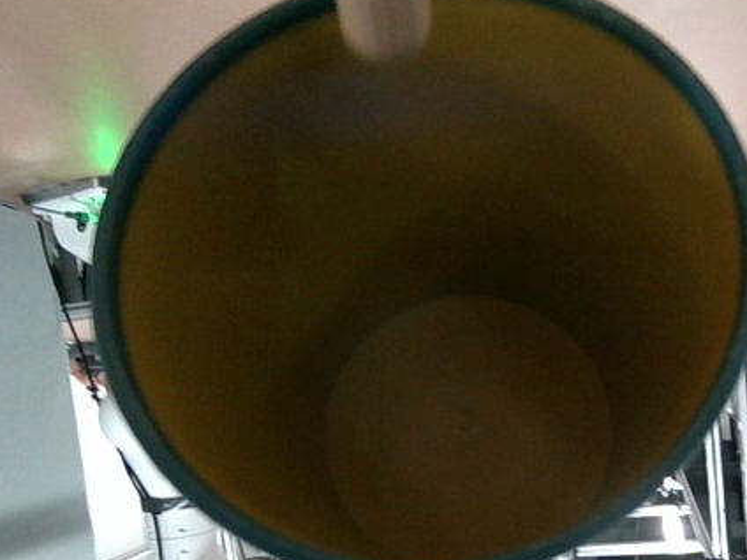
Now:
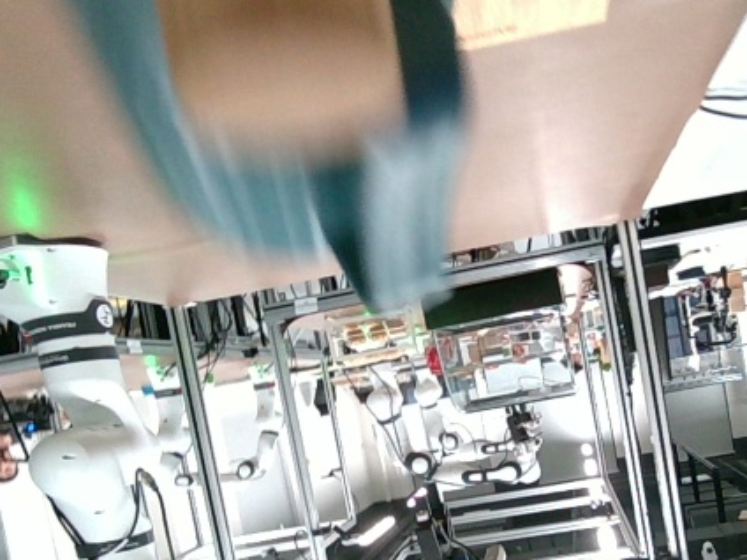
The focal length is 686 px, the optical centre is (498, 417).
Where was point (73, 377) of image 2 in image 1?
hidden
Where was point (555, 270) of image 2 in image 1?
hidden
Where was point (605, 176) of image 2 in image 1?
hidden
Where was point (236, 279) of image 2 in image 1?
hidden
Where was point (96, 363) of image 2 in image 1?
hidden
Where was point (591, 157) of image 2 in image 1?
hidden
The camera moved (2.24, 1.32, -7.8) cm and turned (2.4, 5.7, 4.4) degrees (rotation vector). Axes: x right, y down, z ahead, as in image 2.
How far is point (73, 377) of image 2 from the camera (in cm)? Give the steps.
Same point in image 1: hidden, so can't triangulate
Estimated depth ≈ 106.1 cm
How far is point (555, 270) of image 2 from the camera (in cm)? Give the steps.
Same point in image 1: hidden, so can't triangulate
Estimated depth ≈ 246.9 cm
